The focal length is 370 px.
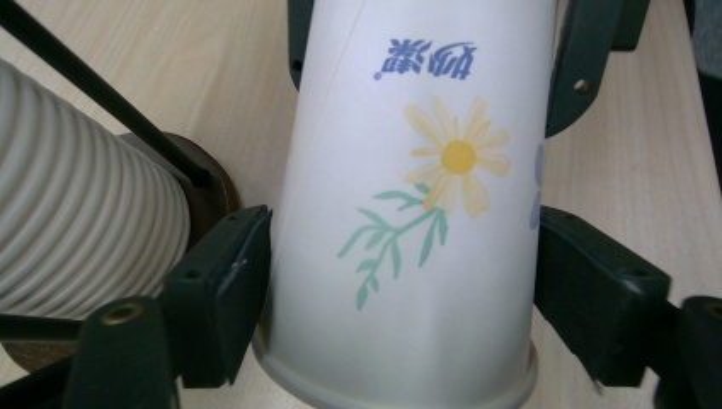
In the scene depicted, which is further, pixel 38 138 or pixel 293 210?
pixel 38 138

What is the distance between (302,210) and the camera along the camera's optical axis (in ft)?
0.214

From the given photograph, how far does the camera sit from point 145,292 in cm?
13.3

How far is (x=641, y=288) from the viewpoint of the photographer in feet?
0.182

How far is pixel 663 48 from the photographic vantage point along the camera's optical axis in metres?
0.167

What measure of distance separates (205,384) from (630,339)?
7.0cm

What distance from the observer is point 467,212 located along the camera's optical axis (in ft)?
0.189

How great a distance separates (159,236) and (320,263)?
9.6 cm

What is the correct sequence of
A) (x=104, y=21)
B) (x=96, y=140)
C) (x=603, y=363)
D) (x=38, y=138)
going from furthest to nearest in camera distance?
1. (x=104, y=21)
2. (x=96, y=140)
3. (x=38, y=138)
4. (x=603, y=363)

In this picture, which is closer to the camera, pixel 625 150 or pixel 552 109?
pixel 552 109

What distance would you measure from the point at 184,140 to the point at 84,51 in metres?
0.121

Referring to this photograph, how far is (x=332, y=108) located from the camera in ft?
0.203

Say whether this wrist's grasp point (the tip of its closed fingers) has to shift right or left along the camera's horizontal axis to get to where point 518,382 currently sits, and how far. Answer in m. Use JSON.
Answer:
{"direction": "right", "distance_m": 0.019}

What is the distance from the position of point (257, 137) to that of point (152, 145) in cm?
5.6

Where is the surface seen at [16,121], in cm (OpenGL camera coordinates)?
(-8.2, 2.0, -8.7)

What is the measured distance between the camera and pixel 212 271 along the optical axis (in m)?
0.061

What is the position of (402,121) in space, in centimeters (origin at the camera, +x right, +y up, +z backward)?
(0.6, 1.3, -5.7)

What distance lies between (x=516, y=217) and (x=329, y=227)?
3.1cm

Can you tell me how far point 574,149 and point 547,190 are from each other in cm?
2.3

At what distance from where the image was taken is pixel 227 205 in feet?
0.497

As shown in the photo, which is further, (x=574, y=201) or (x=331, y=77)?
(x=574, y=201)

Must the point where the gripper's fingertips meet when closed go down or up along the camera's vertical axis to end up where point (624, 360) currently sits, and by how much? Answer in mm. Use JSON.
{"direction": "down", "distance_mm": 18}

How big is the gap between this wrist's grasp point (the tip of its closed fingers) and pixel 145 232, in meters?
0.084

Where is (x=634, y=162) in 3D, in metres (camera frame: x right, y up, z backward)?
(0.110, 0.017, -0.148)

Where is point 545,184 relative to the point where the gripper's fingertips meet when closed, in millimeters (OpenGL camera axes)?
(65, 15, -35)

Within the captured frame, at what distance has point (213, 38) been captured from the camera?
0.687ft

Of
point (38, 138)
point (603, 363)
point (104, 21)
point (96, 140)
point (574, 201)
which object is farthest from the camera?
point (104, 21)
